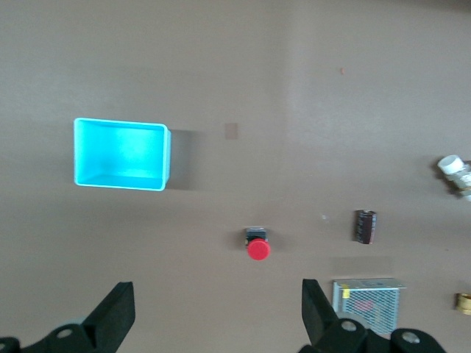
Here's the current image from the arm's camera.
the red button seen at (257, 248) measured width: 0.040 m
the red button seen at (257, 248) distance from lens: 0.497 m
